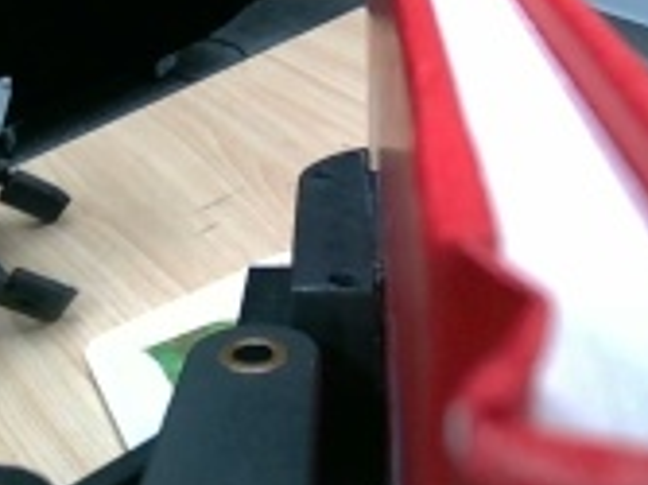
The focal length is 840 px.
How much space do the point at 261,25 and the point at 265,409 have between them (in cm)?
211.1

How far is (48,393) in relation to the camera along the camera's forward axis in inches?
17.42

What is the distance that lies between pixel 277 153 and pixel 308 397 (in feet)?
1.707

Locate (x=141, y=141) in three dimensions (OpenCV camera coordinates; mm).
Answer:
(-134, -75, 623)

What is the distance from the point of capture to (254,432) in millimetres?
70

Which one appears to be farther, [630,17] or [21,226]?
[630,17]

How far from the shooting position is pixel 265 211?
53.8 cm

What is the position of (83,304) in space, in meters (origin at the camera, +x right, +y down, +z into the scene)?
(-0.138, 0.035, 0.493)

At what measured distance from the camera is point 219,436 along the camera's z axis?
7.0 centimetres

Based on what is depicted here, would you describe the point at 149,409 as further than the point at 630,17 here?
No

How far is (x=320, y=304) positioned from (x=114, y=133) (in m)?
0.570

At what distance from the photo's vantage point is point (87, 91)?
1695 millimetres

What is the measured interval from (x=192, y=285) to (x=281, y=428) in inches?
16.89

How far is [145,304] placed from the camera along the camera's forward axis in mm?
487

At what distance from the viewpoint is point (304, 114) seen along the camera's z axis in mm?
623

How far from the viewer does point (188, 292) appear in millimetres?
490
